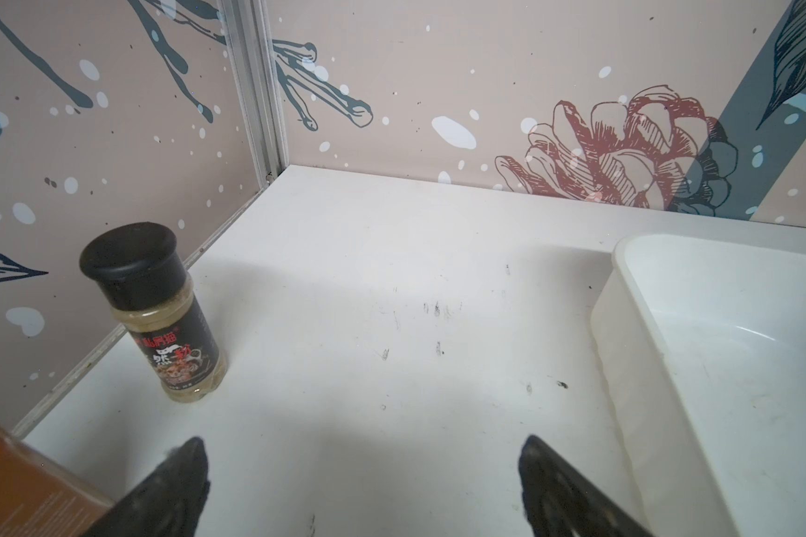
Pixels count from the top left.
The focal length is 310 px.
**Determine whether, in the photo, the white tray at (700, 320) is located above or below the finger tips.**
above

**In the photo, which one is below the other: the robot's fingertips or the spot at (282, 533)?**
the spot at (282, 533)

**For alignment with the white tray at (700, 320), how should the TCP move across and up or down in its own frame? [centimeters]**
right: 26.1 cm and down: 5.2 cm

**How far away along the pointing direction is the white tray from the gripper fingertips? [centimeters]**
roughly 13.7 cm

